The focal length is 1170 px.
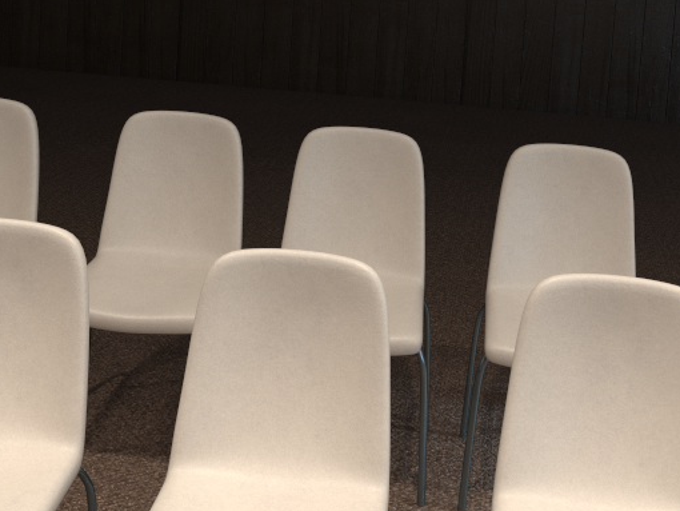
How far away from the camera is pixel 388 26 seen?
8.46 meters

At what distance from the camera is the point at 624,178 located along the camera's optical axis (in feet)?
11.3

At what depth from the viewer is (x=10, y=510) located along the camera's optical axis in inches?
90.9

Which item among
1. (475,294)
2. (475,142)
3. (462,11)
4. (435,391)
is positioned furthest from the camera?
(462,11)

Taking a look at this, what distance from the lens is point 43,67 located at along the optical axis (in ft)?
29.2

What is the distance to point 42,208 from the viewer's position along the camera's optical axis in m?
5.62

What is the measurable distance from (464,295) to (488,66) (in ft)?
13.0

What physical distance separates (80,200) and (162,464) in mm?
2556

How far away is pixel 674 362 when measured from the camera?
238 cm

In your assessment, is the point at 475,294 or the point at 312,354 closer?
the point at 312,354

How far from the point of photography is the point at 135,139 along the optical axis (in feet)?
11.8

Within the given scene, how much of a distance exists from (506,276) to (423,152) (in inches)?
143

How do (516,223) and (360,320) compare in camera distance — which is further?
(516,223)

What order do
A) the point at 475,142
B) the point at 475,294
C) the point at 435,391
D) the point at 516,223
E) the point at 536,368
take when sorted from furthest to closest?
the point at 475,142, the point at 475,294, the point at 435,391, the point at 516,223, the point at 536,368

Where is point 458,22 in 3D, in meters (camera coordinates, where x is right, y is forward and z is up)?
(0.86, 8.38, 1.67)

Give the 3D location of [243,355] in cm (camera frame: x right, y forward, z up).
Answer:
(-19, 247, -19)

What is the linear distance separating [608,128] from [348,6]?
6.81 ft

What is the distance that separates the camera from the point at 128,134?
11.8 feet

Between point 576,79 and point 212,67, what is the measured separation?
2705 millimetres

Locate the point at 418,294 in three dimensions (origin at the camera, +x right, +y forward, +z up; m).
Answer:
(0.22, 3.45, -0.11)

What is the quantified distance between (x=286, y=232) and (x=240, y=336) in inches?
44.2

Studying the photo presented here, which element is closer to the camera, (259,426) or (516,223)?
(259,426)

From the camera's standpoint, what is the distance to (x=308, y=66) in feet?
28.3
